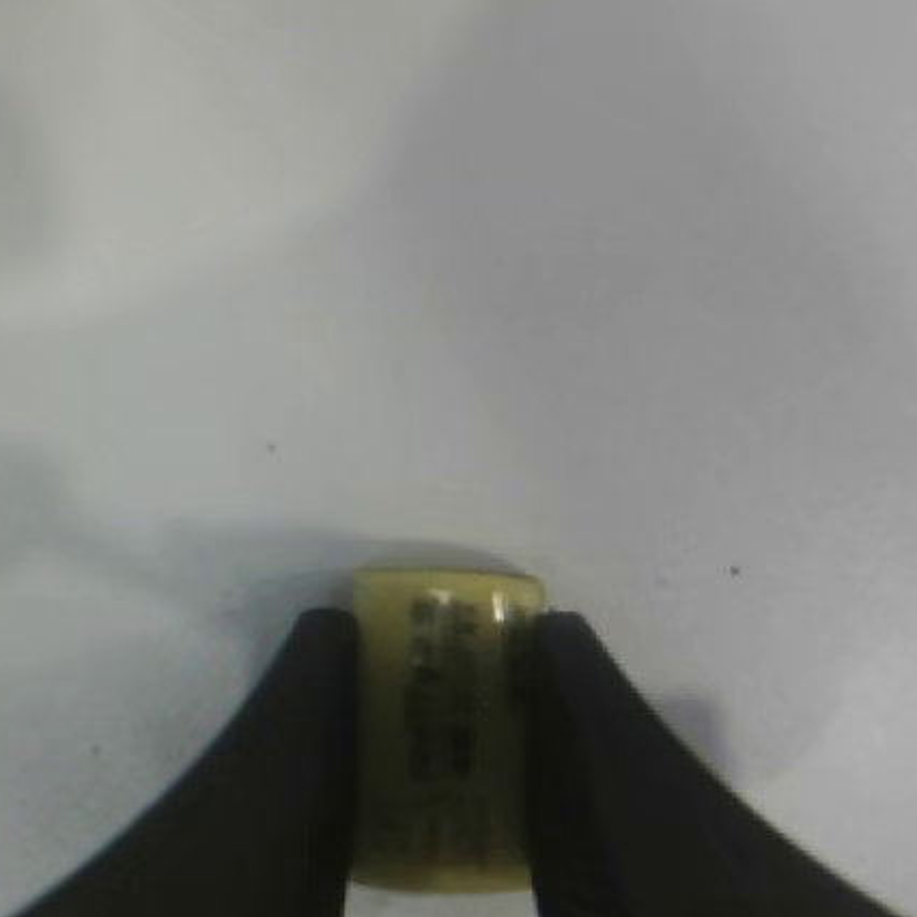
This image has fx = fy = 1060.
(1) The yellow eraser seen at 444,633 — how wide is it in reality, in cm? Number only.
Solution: 1.7
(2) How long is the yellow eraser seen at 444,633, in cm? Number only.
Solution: 3.2
